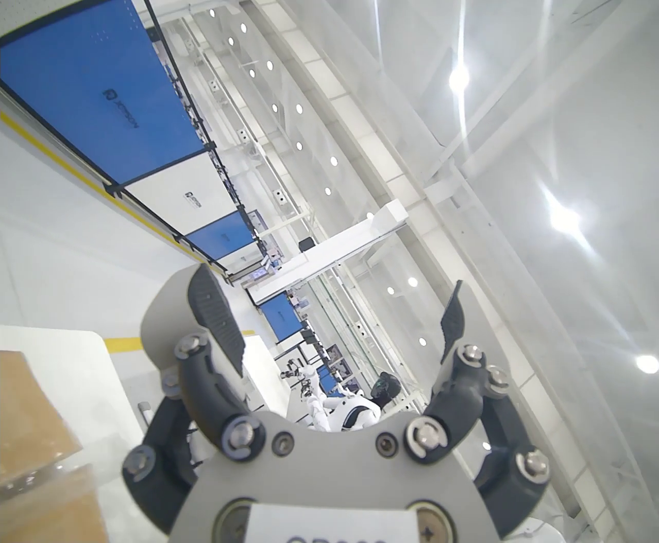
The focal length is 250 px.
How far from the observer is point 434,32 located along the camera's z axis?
363.2 centimetres

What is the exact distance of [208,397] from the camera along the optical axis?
0.234ft

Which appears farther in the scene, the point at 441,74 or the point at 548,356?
the point at 548,356

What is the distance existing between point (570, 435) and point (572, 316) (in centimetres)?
356.7

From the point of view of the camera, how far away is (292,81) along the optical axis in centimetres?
615.6

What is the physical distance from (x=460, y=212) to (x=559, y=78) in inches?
101.97

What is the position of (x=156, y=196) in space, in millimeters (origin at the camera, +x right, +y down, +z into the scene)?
(-1976, -861, 2774)

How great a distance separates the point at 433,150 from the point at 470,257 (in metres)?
2.397

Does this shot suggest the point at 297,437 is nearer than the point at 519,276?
Yes

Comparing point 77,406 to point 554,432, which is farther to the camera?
point 554,432

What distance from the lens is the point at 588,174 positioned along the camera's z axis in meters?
3.051

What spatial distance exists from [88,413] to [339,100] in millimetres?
6555

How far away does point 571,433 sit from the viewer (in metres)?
5.214

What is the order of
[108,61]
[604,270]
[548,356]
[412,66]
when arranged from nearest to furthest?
[108,61] → [604,270] → [412,66] → [548,356]

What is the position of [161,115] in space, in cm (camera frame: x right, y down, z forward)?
(-140.5, -130.6, 198.5)

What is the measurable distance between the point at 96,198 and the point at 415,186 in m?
5.327

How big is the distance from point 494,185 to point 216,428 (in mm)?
5351

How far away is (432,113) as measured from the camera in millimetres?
4440

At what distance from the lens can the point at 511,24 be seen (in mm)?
2831

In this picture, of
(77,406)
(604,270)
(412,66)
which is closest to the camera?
(77,406)

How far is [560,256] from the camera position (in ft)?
12.733

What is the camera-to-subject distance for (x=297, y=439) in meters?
0.061

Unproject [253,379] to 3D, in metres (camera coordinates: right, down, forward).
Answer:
(-0.431, 0.614, 1.386)
